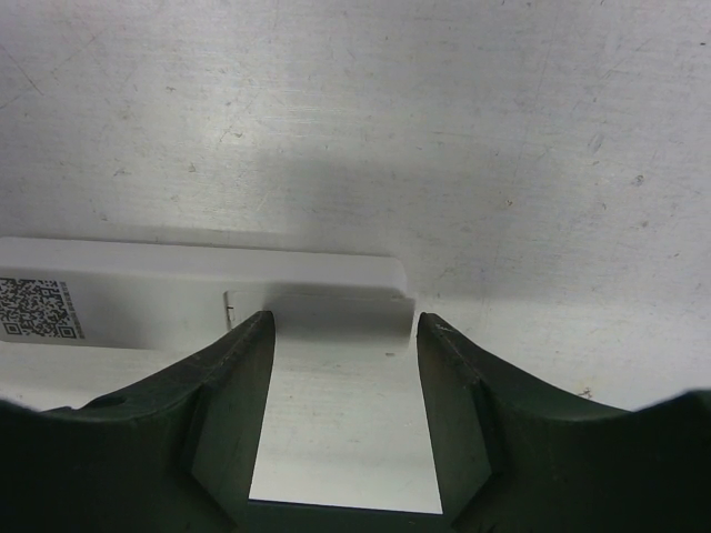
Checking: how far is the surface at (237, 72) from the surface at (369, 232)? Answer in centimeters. approximately 6.6 cm
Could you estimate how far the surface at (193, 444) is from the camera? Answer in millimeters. approximately 72 mm
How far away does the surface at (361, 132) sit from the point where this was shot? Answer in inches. approximately 5.4 in
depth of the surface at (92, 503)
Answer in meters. approximately 0.050 m
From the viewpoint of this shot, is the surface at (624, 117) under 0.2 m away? yes
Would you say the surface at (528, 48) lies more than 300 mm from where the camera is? no
